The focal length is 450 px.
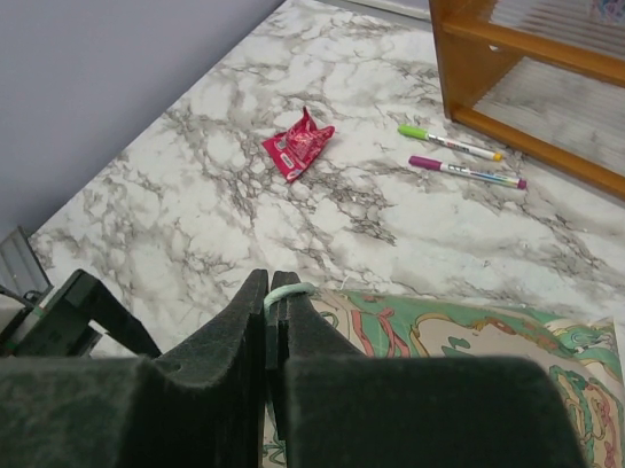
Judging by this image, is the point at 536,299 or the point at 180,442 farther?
the point at 536,299

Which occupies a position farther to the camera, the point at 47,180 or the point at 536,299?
the point at 47,180

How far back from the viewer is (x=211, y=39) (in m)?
0.869

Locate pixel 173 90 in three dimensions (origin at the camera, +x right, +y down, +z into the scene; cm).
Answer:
(-27.4, -28.4, 87.0)

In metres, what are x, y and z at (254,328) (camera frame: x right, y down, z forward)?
(-0.012, 0.020, 0.094)

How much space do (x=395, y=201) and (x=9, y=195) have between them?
673mm

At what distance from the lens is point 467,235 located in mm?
517

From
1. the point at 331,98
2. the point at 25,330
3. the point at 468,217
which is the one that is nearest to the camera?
the point at 25,330

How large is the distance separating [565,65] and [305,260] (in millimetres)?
341

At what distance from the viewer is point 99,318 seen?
281 mm

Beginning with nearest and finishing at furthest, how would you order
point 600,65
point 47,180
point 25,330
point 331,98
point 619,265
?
point 25,330
point 600,65
point 619,265
point 331,98
point 47,180

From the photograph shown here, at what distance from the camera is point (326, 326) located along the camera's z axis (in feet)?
0.316

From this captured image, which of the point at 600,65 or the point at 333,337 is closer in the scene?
the point at 333,337

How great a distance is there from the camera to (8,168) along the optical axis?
0.747 meters

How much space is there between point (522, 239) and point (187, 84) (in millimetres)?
687

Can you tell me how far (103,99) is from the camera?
2.598 feet

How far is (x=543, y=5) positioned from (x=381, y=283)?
329 millimetres

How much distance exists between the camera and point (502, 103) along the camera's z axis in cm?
59.3

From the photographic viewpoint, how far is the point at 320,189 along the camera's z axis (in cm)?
62.2

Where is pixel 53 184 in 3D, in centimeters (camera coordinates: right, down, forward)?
(-48.2, -9.3, 81.2)

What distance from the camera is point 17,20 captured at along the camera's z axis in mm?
648

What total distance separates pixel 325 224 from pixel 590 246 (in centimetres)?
29.4

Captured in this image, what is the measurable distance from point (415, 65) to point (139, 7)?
1.576ft
